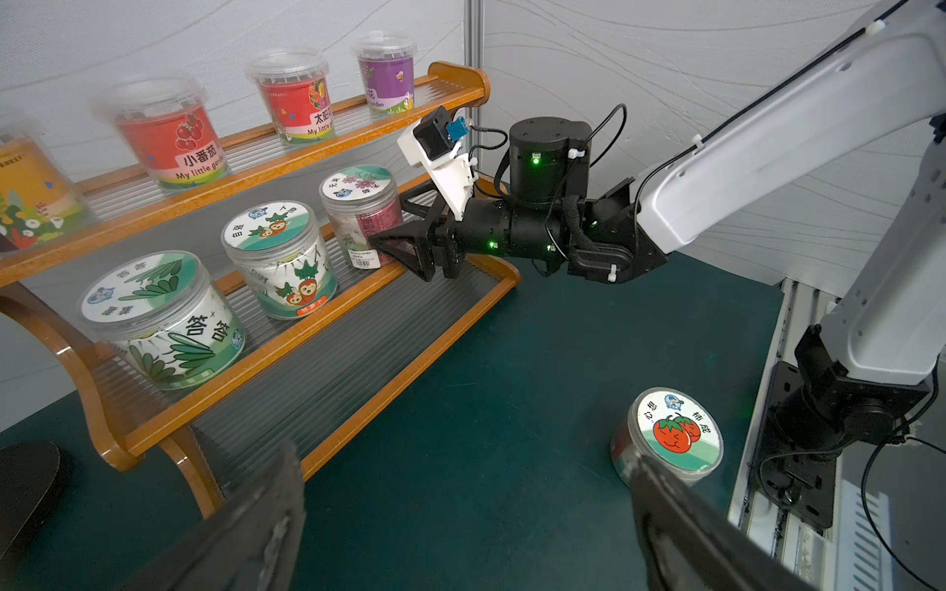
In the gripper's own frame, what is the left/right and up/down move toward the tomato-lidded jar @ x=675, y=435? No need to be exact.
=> 8 inches to the right, 7 inches down
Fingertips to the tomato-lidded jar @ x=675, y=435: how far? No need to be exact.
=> 13 inches
